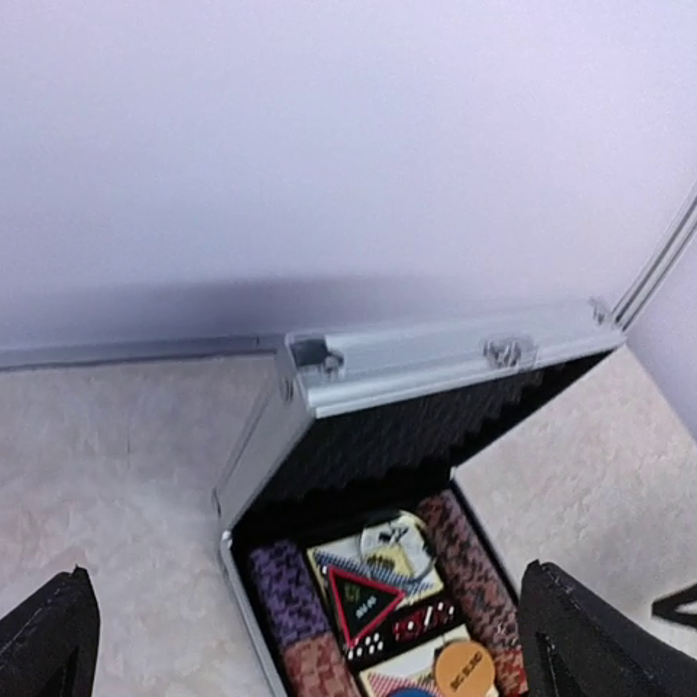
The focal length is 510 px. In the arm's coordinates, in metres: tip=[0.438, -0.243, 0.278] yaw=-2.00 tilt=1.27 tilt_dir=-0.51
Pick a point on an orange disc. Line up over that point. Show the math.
Orange disc: at (463, 668)
Spot straight below the gripper: below the image
Error right in the image ≈ 0.170 m
Error up in the image ≈ 0.027 m
Image right, in the arm's axes = (cos(yaw), sin(yaw)) = (cos(-2.00), sin(-2.00)) = (-0.416, -0.909)
Image up, in the arm's axes = (-sin(yaw), cos(yaw)) = (0.909, -0.416)
Move = error right × image right + error up × image up = 0.170 × (-0.416, -0.909) + 0.027 × (0.909, -0.416) = (-0.046, -0.166) m
Target = tip + move = (0.438, -0.243) + (-0.046, -0.166) = (0.392, -0.409) m
Length of the move = √((-0.046)² + (-0.166)²) = 0.172 m
Lined up before the move (within 0.02 m)? 0.172 ≥ 0.02, so no
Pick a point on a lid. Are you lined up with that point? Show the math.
Lid: at (371, 405)
Spot straight below the gripper: below the image
Error right in the image ≈ 0.034 m
Error up in the image ≈ 0.085 m
Image right, in the arm's axes = (cos(yaw), sin(yaw)) = (cos(-2.00), sin(-2.00)) = (-0.416, -0.909)
Image up, in the arm's axes = (-sin(yaw), cos(yaw)) = (0.909, -0.416)
Move = error right × image right + error up × image up = 0.034 × (-0.416, -0.909) + 0.085 × (0.909, -0.416) = (0.063, -0.066) m
Target = tip + move = (0.438, -0.243) + (0.063, -0.066) = (0.501, -0.309) m
Length of the move = √(0.063² + (-0.066)²) = 0.091 m
Lined up (within 0.02 m)? 0.091 ≥ 0.02, so no
